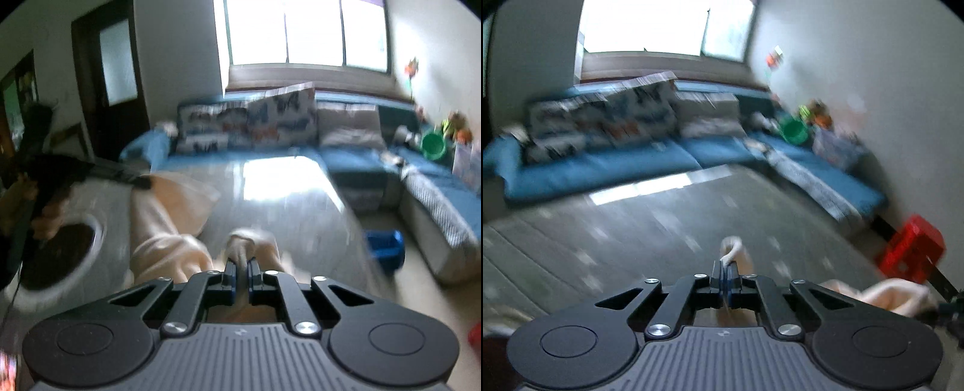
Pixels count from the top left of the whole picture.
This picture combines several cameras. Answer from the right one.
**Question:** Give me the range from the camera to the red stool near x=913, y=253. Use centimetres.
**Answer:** ~103.0 cm.

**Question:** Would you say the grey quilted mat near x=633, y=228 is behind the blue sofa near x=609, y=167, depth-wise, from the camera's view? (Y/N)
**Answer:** N.

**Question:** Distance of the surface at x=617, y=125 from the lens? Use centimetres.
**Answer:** ~131.6 cm.

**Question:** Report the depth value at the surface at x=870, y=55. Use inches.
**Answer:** ~51.2 in.

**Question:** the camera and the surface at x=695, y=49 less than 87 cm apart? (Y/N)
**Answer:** N.

